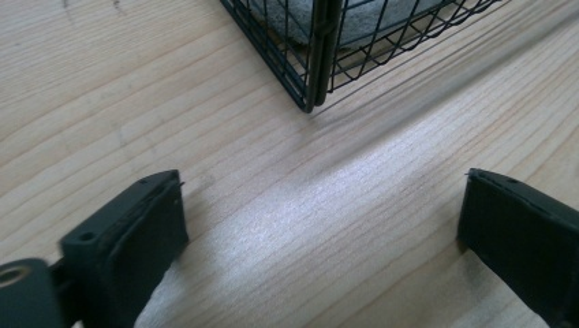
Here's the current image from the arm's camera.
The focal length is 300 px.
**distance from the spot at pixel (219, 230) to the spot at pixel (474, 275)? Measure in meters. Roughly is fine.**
Roughly 0.09 meters.

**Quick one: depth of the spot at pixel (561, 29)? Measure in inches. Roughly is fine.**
Maybe 5 inches.

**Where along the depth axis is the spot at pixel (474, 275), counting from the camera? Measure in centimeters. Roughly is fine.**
Close to 10 centimeters.

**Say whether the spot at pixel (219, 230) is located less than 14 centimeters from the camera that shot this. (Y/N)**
Y

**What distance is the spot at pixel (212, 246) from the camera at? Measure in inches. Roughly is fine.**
About 4 inches.

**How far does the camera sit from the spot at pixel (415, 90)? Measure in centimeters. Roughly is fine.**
The camera is 12 centimeters from the spot at pixel (415, 90).

